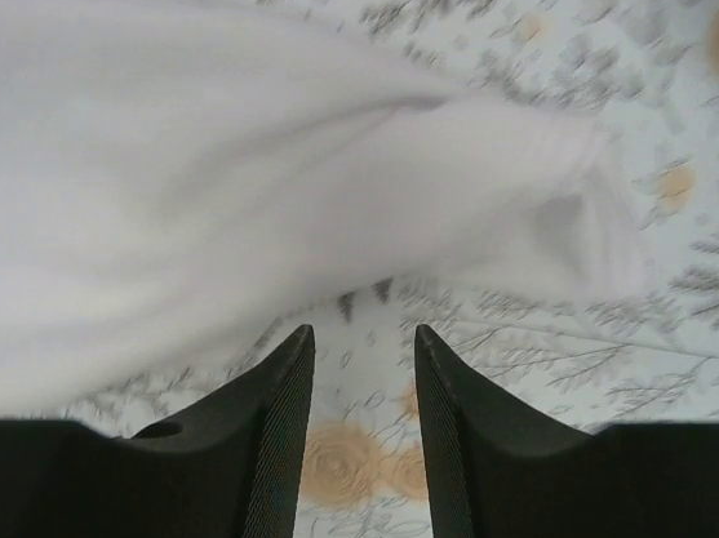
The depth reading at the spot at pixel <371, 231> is 22.6 centimetres.
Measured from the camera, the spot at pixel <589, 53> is 21.1 centimetres away.
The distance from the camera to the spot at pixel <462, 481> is 7.0 centimetres.
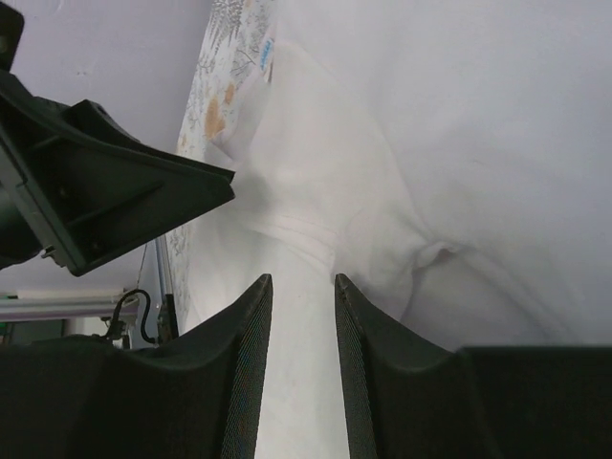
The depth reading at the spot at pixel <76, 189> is 18.4 centimetres.
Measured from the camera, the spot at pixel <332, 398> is 18.1 centimetres away.
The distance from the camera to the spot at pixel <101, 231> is 18.9 centimetres.
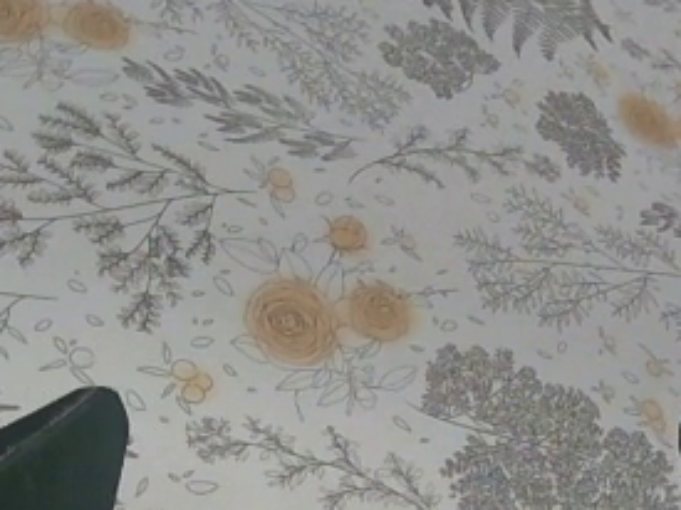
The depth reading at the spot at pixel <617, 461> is 41.8 centimetres.
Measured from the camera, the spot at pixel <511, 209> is 47.8 centimetres away.
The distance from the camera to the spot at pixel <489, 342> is 42.6 centimetres.
